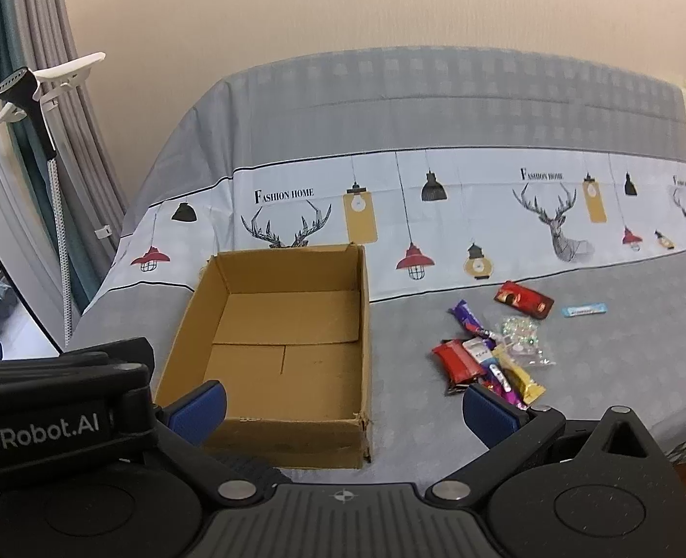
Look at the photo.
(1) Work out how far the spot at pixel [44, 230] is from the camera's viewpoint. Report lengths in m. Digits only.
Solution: 0.840
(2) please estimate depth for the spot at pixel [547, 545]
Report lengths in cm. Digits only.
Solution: 3.6
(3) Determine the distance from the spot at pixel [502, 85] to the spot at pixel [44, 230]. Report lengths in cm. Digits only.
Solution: 135.9
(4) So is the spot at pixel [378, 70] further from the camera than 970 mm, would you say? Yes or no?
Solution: No
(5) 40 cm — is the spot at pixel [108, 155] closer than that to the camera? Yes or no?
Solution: No
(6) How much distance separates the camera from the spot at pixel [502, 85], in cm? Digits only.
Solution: 74.4
